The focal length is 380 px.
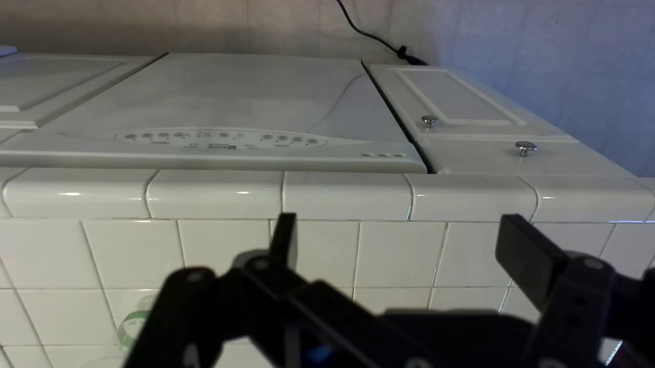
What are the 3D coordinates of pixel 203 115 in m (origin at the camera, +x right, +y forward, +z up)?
(-0.215, 0.645, 0.119)

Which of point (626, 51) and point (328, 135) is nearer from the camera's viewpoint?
point (328, 135)

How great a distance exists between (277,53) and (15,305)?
3.024ft

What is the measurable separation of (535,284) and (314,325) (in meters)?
0.090

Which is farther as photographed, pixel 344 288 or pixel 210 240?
pixel 344 288

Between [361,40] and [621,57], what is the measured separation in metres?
0.866

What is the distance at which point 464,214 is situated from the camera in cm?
47.0

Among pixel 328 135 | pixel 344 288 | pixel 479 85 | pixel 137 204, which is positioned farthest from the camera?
pixel 479 85

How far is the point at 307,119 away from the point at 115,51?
82.3cm

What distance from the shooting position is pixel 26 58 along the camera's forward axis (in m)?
0.961

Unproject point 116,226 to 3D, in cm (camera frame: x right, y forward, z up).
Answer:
(-25.5, 45.1, -5.0)

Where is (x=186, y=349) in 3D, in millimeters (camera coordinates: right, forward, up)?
(-31, 82, -36)

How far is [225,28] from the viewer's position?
1.132m

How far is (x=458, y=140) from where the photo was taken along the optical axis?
60.4 cm

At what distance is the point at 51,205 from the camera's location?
17.02 inches

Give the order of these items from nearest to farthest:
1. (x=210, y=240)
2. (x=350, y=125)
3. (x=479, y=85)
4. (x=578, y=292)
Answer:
(x=578, y=292) < (x=210, y=240) < (x=350, y=125) < (x=479, y=85)

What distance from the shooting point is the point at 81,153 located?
49.0 centimetres

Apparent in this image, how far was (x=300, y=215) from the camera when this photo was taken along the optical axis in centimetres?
45.7

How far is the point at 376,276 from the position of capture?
0.512 m

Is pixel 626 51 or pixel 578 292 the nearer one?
pixel 578 292

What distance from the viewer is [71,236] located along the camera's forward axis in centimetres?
45.5

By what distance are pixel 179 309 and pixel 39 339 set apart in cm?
60.9

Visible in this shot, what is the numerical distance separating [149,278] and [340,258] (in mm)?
252
